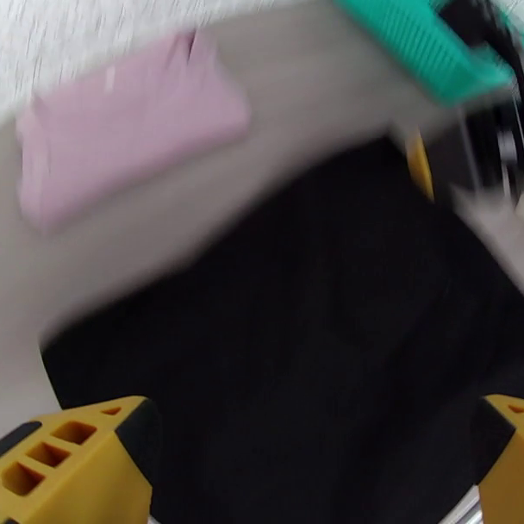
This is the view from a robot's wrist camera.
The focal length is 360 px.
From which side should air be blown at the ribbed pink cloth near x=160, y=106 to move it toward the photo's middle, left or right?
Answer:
left
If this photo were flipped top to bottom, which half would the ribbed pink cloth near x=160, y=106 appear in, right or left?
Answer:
left
